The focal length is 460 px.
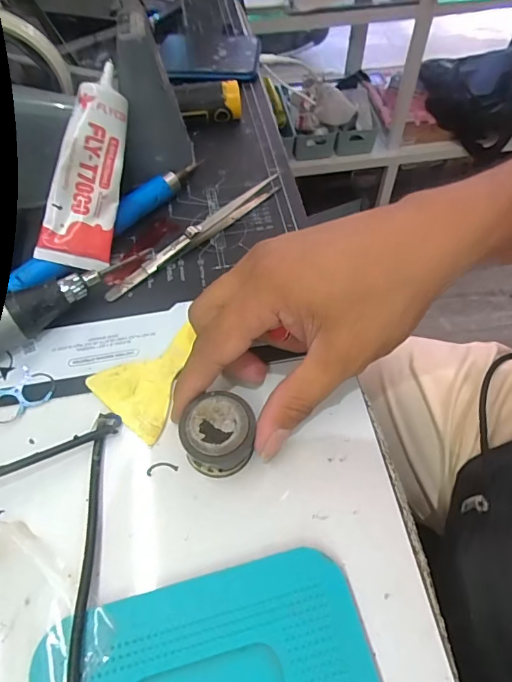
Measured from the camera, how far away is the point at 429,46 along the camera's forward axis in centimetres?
201.3

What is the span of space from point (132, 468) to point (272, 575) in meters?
0.089

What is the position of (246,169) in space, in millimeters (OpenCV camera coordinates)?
(-7, -138, 367)

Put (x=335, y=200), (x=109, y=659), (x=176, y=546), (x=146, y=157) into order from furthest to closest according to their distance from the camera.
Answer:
(x=335, y=200)
(x=146, y=157)
(x=176, y=546)
(x=109, y=659)

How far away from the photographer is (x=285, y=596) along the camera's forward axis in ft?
0.667

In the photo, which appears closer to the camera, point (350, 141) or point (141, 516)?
point (141, 516)

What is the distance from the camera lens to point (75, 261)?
0.300m

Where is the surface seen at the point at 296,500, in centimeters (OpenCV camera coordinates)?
(2.1, 8.0, 23.0)

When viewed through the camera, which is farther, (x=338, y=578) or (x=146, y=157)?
(x=146, y=157)

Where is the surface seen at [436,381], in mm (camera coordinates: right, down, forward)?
(173, 38, 438)

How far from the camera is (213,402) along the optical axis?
0.236 metres

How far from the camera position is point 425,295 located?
207 millimetres

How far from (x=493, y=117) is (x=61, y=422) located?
120.6cm

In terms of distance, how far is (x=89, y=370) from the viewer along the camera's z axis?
271 mm

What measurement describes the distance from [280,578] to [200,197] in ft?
0.874

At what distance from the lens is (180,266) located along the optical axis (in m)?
0.313

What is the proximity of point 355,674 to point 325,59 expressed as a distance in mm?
2053

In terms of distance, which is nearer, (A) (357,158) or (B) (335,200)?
(A) (357,158)

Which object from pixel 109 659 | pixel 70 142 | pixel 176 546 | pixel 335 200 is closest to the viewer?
pixel 109 659

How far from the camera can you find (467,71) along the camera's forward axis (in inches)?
46.74

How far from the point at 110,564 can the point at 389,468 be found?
14.8 centimetres

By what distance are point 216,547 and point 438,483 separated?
0.293 meters

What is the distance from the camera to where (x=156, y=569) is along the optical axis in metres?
0.214
